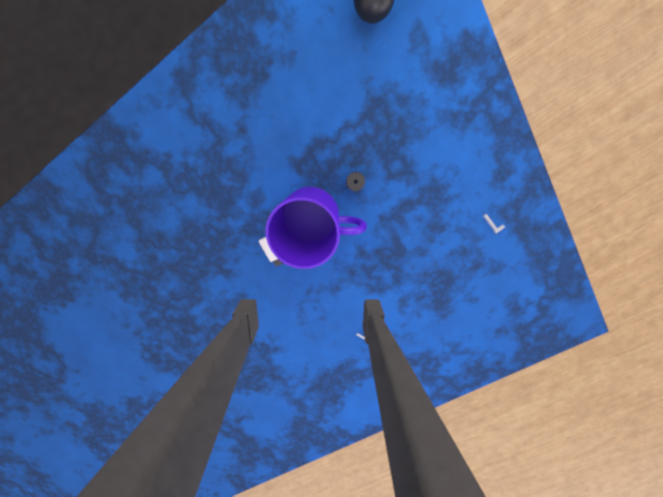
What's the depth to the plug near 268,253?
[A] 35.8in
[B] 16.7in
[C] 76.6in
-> B
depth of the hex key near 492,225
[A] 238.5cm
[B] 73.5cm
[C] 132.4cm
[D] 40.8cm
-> D
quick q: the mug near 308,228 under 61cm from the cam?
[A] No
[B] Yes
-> B
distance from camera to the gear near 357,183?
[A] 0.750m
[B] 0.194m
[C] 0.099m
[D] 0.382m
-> D
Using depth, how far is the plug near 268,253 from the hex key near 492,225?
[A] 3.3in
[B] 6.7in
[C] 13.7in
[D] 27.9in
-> C
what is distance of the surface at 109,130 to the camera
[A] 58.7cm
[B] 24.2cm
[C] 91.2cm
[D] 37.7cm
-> D
